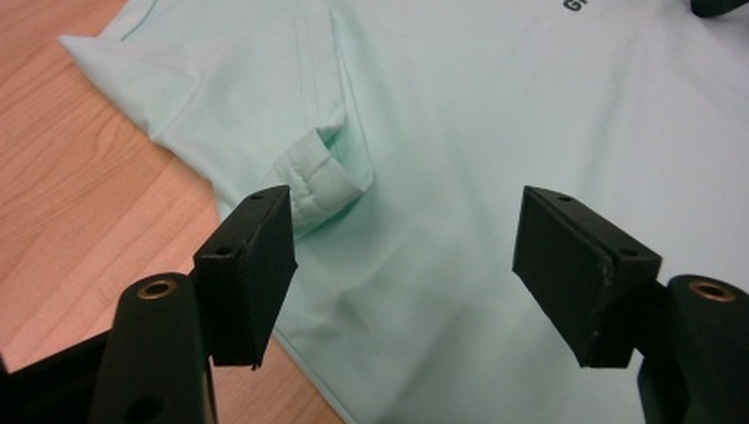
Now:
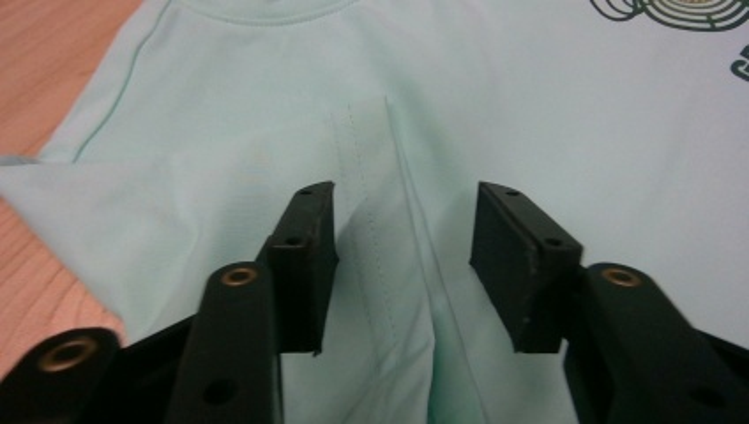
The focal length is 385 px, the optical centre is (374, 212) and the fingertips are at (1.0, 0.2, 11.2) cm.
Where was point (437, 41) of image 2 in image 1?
out of view
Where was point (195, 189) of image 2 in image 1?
[201, 62]
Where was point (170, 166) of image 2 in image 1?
[184, 48]
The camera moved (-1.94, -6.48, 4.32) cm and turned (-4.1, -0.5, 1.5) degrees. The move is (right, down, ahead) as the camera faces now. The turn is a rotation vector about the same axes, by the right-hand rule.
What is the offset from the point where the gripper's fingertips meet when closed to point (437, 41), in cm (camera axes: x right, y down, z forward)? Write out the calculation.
In image 1: out of view, so can't triangulate
Depth by eye: about 14.1 cm
Right of the camera = (x - centre x) * depth / focal length = (437 - 374) * 14.1 / 385 = 2.3 cm
Down from the camera = (y - centre y) * depth / focal length = (41 - 212) * 14.1 / 385 = -6.3 cm
From the fingertips = (right, down, depth) - fingertips = (2.3, -6.3, 14.1) - (1.0, 0.2, 11.2) = (1.3, -6.5, 2.9) cm
Between the fingers? no
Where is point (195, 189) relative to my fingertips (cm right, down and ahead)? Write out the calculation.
In image 1: (201, 62)
Lens distortion: small
Without the rotation = (201, 62) rotated by (4.1, 0.5, -1.5) degrees = (195, 35)
Parallax in y = 35 - 189 = -154 px
Pixels from centre = 35 - 212 = -177 px
Depth = (focal length * move down - pixels from centre * move ahead) / parallax = (385 * (-6.48) - (-177) * 4.32) / (-154) = (-2494.8 - (-764.64)) / (-154) = -1730.16 / (-154) = 11.2 cm
Right of the camera = (x - centre x) * depth / focal length = (195 - 374) * 11.2 / 385 = -5.2 cm
Down from the camera = (y - centre y) * depth / focal length = (189 - 212) * 11.2 / 385 = -0.7 cm
From the fingertips = (right, down, depth) - fingertips = (-5.2, -0.7, 11.2) - (1.0, 0.2, 11.2) = (-6.2, -0.9, 0.0) cm
Between the fingers? no
